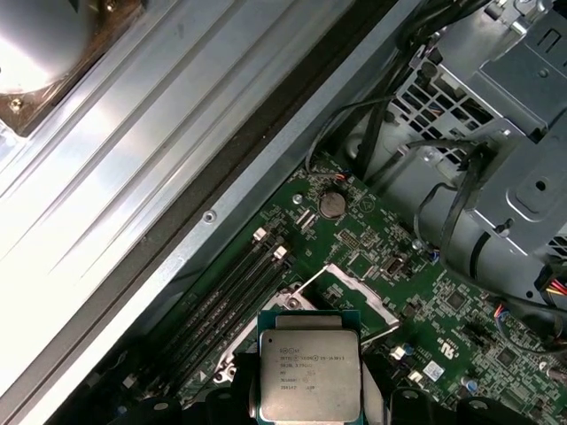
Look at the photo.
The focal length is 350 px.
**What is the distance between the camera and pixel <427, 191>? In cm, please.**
roughly 29.1cm

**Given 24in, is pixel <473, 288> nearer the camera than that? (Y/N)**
Y

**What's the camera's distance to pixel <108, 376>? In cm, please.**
roughly 26.7cm

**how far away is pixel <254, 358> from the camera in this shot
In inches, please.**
roughly 5.7in

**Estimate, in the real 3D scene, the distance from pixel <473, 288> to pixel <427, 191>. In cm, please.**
roughly 8.5cm

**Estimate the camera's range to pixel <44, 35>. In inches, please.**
roughly 10.8in

